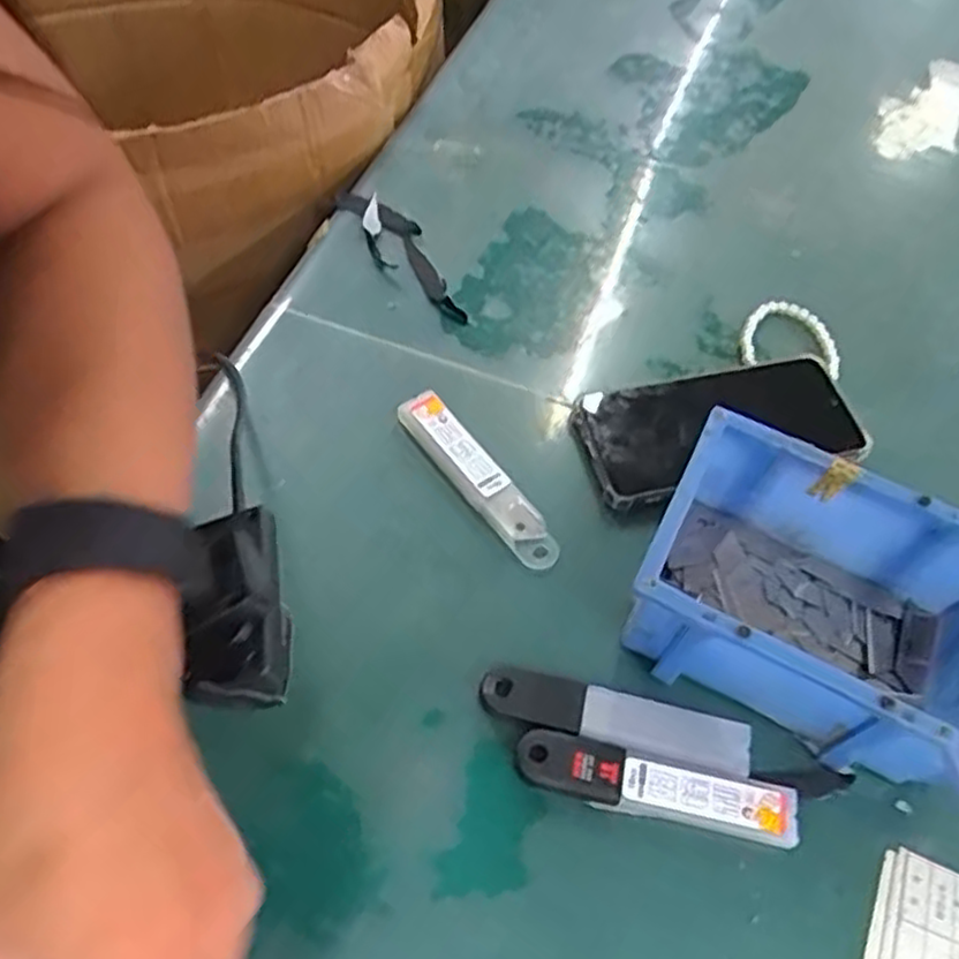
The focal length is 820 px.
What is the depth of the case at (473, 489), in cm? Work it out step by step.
Endpoints: (408, 400), (554, 565)
Actual size ≈ 12.4 cm
Size in the image = √((554 − 408)² + (565 − 400)²) = 220 px
Depth = focal length × actual size / size in the image = 820 × 12.4 / 220 = 46.2 cm
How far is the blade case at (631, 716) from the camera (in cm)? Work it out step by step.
Endpoints: (479, 683), (750, 754)
Actual size ≈ 13.3 cm
Size in the image = √((750 − 479)² + (754 − 683)²) = 280 px
Depth = focal length × actual size / size in the image = 820 × 13.3 / 280 = 39.0 cm
